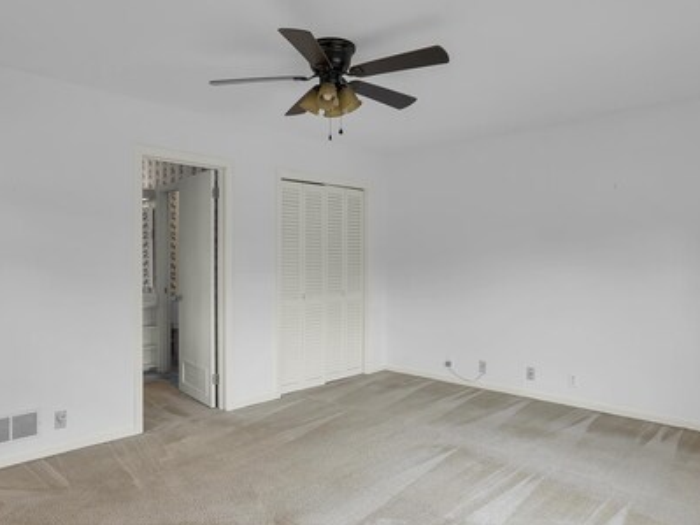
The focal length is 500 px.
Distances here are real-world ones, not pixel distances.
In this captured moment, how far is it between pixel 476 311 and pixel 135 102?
3723 millimetres

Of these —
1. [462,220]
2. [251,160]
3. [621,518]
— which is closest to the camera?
[621,518]

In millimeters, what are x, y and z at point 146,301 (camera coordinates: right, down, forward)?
(-2233, 420, 5370)

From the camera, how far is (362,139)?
205 inches

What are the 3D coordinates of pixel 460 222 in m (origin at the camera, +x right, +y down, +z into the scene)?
(1.15, -0.43, 5.39)

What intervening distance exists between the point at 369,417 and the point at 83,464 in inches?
85.4

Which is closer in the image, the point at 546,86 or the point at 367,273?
the point at 546,86

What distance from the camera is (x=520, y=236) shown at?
4.97 meters

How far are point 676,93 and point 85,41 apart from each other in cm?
411

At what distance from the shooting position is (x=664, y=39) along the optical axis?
2.94 meters

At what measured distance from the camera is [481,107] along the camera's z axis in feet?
13.7

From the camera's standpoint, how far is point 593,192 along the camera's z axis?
14.9 ft

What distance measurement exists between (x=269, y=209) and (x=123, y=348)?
179 cm

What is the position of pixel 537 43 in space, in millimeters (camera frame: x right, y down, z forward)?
(1065, -1256, 2935)

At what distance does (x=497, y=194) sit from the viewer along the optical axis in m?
5.13

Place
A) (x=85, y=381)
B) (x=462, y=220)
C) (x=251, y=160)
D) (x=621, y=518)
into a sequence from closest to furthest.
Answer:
(x=621, y=518) < (x=85, y=381) < (x=251, y=160) < (x=462, y=220)

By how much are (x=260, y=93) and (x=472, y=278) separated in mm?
2890

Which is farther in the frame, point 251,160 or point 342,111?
point 251,160

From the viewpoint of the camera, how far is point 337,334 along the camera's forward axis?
5.46m

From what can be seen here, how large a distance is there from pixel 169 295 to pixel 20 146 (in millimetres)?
2622

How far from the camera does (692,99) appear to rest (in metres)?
4.05

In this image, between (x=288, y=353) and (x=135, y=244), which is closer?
(x=135, y=244)

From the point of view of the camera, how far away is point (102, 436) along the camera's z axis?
3493mm
